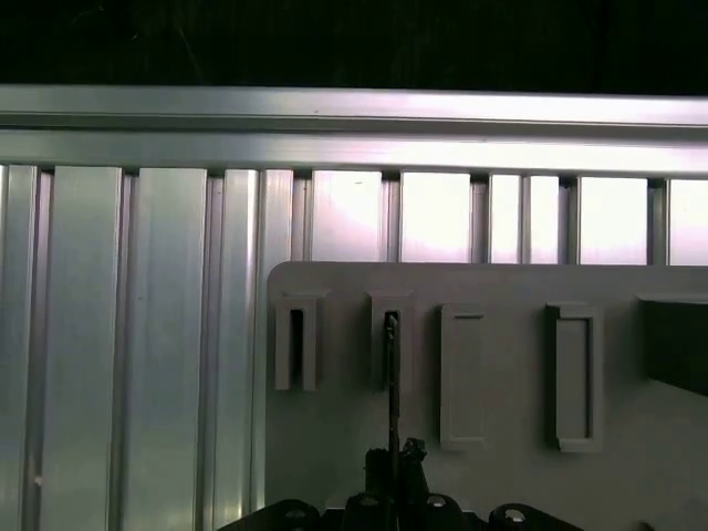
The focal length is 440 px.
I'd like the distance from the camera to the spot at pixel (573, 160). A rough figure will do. It's about 19 centimetres away.
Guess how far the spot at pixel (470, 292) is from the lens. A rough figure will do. The camera is 19 centimetres from the spot at pixel (470, 292).
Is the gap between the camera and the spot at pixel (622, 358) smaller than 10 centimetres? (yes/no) no
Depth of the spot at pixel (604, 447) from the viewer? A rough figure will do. Around 19 centimetres.
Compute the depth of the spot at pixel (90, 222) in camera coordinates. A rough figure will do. About 20 centimetres from the camera.
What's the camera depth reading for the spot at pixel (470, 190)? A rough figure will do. I'd say 20 centimetres.
